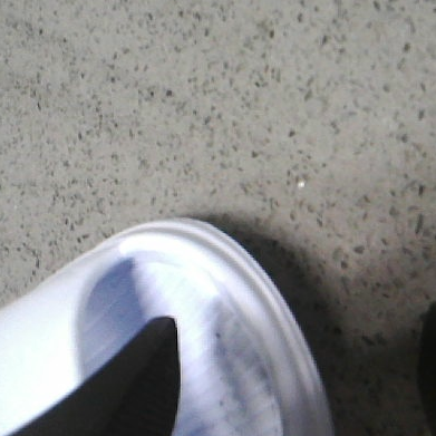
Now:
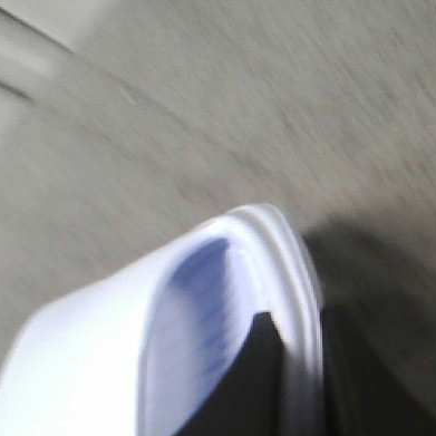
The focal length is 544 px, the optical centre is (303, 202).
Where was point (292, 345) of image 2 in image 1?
moved
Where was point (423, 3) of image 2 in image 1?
out of view
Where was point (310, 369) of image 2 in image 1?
moved
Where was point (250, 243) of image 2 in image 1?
moved
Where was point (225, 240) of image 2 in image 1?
moved
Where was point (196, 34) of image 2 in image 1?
out of view
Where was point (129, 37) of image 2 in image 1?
out of view
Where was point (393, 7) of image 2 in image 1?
out of view
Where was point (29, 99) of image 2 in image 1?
out of view
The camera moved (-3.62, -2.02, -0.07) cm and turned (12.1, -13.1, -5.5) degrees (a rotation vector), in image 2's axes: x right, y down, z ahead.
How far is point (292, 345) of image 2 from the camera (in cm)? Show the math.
Match in image 1: it moved, so can't triangulate
Depth ~ 9.7 cm
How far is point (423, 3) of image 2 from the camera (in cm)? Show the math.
Match in image 1: out of view, so can't triangulate
Depth ~ 24.7 cm
